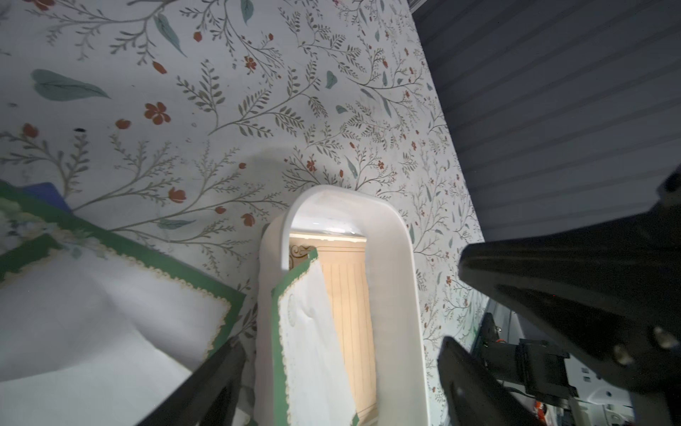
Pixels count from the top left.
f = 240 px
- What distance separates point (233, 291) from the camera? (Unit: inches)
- About 8 in
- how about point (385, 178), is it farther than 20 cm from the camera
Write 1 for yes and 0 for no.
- 1
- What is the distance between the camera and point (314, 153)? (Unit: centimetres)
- About 28 cm
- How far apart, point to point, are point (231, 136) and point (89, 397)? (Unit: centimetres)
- About 19 cm
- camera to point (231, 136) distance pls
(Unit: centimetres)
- About 22 cm
